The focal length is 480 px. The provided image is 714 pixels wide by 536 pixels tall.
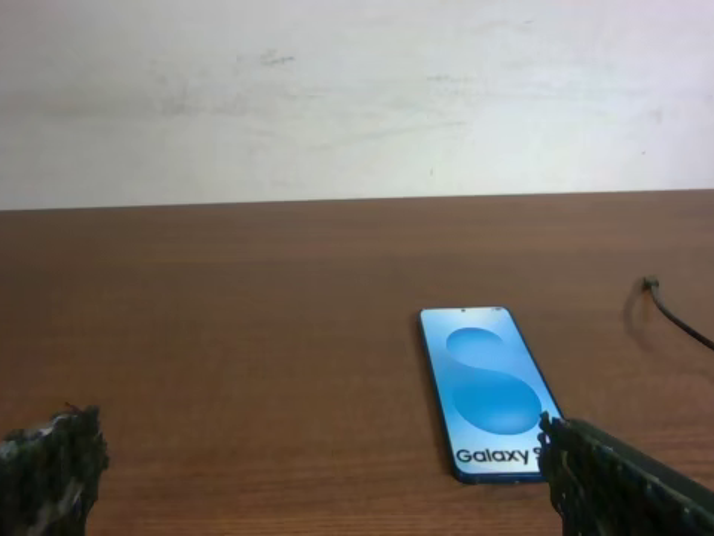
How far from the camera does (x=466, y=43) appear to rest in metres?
0.54

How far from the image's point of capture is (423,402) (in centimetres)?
33.0

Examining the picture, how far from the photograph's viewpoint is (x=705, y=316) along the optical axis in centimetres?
41.3

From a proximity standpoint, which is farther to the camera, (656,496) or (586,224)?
(586,224)

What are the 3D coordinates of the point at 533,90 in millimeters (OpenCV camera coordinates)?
(205, -207, 571)

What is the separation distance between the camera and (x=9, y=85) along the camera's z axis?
0.53 meters

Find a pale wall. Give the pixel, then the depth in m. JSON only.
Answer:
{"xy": [332, 90], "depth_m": 0.557}

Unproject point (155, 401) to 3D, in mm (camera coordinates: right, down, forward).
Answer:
(-141, 93, 329)

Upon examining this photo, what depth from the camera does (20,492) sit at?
72mm

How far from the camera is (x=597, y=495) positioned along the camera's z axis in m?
0.08

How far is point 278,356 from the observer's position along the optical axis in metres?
0.37

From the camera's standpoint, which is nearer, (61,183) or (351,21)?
(351,21)

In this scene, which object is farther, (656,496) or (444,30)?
(444,30)

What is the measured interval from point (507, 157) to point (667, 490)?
586mm

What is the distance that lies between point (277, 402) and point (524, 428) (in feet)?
0.53

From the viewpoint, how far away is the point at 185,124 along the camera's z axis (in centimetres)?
56.6

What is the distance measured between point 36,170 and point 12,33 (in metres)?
0.16

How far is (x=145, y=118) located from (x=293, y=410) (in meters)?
0.42
